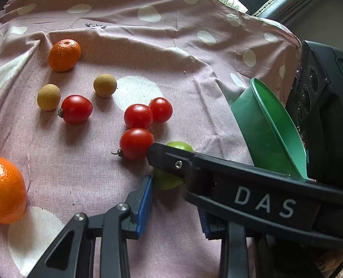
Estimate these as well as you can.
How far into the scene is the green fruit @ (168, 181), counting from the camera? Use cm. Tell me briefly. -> Roughly 11.5 cm from the viewpoint.
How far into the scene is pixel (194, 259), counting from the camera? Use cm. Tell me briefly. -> Roughly 8.9 cm from the viewpoint.
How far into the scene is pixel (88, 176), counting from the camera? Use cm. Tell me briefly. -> Roughly 10.4 cm from the viewpoint.
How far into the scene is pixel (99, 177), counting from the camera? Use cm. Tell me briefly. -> Roughly 10.9 cm from the viewpoint.
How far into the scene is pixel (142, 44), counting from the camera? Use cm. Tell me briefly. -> Roughly 18.3 cm from the viewpoint.
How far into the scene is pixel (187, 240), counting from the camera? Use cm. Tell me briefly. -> Roughly 10.8 cm from the viewpoint.
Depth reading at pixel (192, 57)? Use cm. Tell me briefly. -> It's about 22.8 cm away.
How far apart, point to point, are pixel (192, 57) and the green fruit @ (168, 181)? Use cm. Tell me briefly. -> The distance is about 21.4 cm.
